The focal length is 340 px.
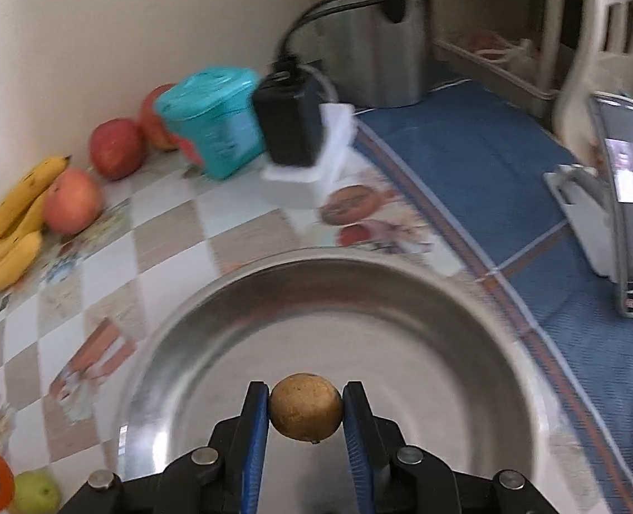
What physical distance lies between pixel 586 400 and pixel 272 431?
0.200m

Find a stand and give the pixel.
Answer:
(594, 233)

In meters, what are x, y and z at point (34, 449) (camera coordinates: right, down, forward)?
(-0.242, 0.153, 0.180)

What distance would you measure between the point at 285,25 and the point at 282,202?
0.301m

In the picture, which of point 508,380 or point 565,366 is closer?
point 508,380

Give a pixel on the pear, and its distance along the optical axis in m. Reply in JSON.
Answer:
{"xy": [37, 493], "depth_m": 0.134}

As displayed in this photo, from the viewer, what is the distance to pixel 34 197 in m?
0.315

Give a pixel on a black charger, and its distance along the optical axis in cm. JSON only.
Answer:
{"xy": [287, 117], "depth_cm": 21.7}

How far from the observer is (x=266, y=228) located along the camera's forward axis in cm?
26.6

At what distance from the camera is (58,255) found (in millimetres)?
303

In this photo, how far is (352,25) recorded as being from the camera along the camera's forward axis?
0.293 m

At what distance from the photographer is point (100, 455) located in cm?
17.6

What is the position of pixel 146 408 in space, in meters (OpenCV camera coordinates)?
(-0.103, 0.088, 0.172)

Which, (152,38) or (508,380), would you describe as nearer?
(508,380)

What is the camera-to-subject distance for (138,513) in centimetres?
5.2

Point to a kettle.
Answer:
(376, 16)

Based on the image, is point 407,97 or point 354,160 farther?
point 407,97

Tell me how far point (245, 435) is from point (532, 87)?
1.598 feet

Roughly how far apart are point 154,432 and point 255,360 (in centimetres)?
8.0

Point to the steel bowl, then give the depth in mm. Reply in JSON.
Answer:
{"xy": [415, 289], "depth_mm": 186}

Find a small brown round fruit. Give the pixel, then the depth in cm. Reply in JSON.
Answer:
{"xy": [307, 407], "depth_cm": 10.3}

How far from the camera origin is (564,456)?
0.443 feet

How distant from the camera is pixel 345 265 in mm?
199
